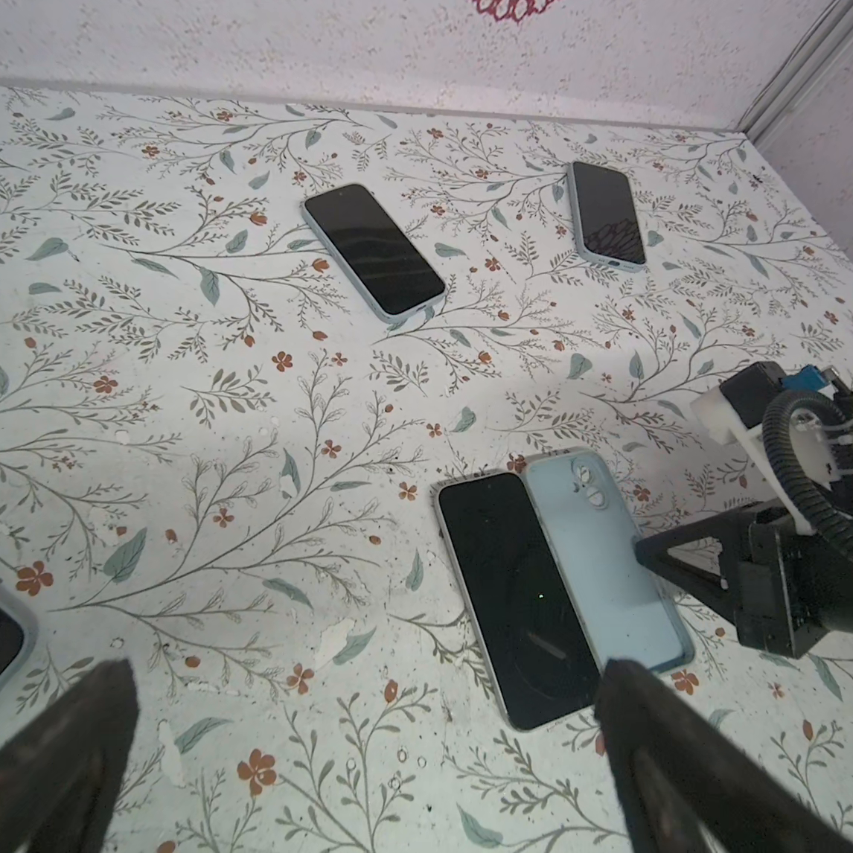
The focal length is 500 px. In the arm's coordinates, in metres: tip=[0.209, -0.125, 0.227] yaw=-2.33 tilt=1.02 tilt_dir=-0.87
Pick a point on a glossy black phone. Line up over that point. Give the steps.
Glossy black phone: pixel (522, 609)
Going straight down, the gripper lands at: (289, 714)
Error right in the picture ≈ 0.149 m
Error up in the picture ≈ 0.056 m
Picture right, in the arm's axes = (cos(yaw), sin(yaw)) = (cos(-2.33), sin(-2.33)) = (-0.688, -0.725)
Picture up, in the arm's axes = (-sin(yaw), cos(yaw)) = (0.725, -0.688)
Move = error right × picture right + error up × picture up = 0.149 × (-0.688, -0.725) + 0.056 × (0.725, -0.688) = (-0.062, -0.147) m
Goal = tip + move = (0.209, -0.125) + (-0.062, -0.147) = (0.147, -0.272) m
Distance to move = √((-0.062)² + (-0.147)²) = 0.160 m
Already lined up (within 0.02 m)? 0.160 ≥ 0.02, so no
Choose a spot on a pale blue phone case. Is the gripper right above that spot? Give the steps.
Pale blue phone case: pixel (630, 621)
Going straight down, the gripper lands at: (289, 714)
Error right in the picture ≈ 0.231 m
Error up in the picture ≈ 0.050 m
Picture right, in the arm's axes = (cos(yaw), sin(yaw)) = (cos(-2.33), sin(-2.33)) = (-0.688, -0.725)
Picture up, in the arm's axes = (-sin(yaw), cos(yaw)) = (0.725, -0.688)
Move = error right × picture right + error up × picture up = 0.231 × (-0.688, -0.725) + 0.050 × (0.725, -0.688) = (-0.123, -0.202) m
Goal = tip + move = (0.209, -0.125) + (-0.123, -0.202) = (0.086, -0.327) m
Distance to move = √((-0.123)² + (-0.202)²) = 0.237 m
Lined up (within 0.02 m)? 0.237 ≥ 0.02, so no
